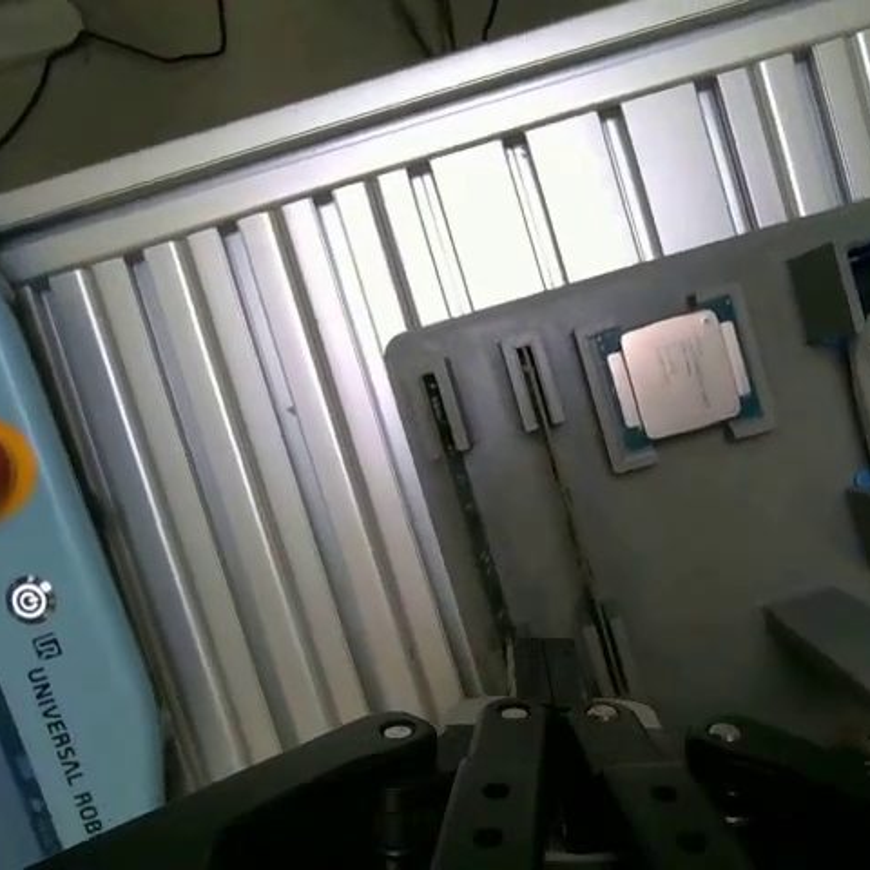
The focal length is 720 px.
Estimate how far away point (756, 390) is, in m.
0.27
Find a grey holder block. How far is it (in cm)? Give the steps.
Location: (832, 316)
Endpoints: (814, 249), (838, 340)
Size in the image = √((838 - 814)² + (340 - 249)²) = 94 px
True size ≈ 3.3 cm
Depth = focal length · true size / size in the image = 720 · 3.3 / 94 = 25.3 cm
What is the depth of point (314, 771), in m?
0.09
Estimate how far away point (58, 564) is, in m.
0.25
